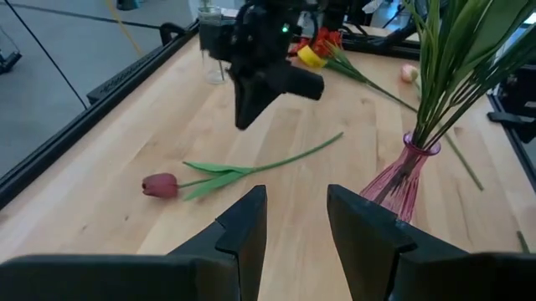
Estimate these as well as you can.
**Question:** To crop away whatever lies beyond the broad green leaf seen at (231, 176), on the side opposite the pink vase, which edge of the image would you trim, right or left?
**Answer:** left

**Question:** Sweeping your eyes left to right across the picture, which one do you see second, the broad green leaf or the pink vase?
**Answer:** the pink vase

